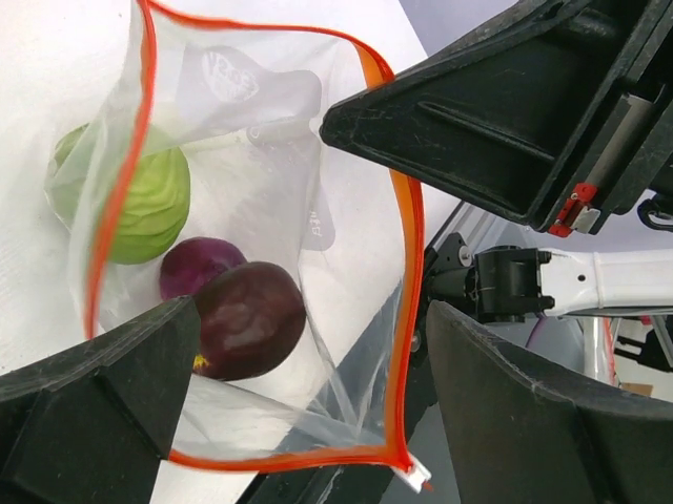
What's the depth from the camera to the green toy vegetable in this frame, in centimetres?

29.6 centimetres

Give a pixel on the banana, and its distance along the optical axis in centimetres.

I can't answer that: there isn't a banana in the photo.

